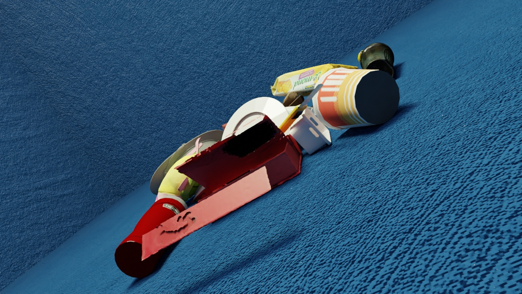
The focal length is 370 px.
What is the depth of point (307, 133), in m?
0.767
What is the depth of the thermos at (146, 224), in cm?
76.2
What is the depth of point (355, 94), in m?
0.639
